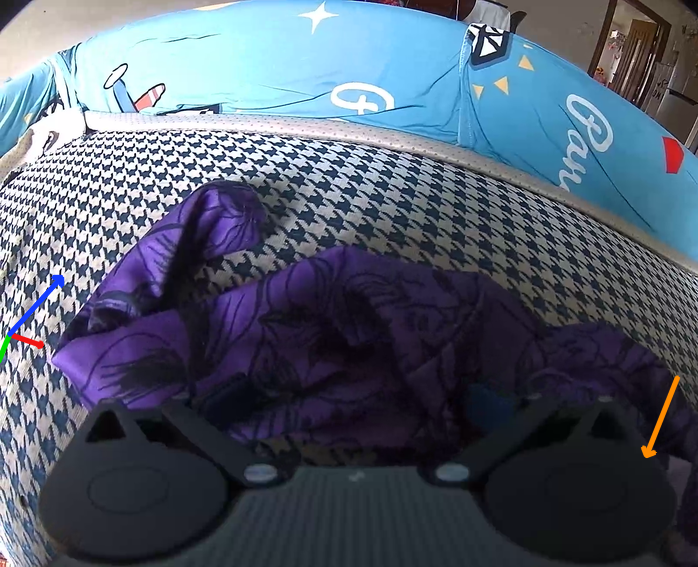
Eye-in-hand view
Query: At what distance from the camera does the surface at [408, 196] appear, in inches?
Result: From where the picture was taken, the surface at [408, 196] is about 11.2in away.
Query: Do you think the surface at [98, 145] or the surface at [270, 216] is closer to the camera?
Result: Of the surface at [98, 145] and the surface at [270, 216], the camera is closer to the surface at [270, 216].
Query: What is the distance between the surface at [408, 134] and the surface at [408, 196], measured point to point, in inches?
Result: The vector from the surface at [408, 134] to the surface at [408, 196] has a length of 4.5in.
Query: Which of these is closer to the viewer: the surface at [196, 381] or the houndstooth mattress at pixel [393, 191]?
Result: Out of the surface at [196, 381] and the houndstooth mattress at pixel [393, 191], closest to the camera is the surface at [196, 381].
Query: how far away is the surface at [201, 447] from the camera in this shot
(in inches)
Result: The range from the camera to the surface at [201, 447] is 2.6in.
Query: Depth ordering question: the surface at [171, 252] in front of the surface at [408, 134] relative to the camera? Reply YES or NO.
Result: YES.
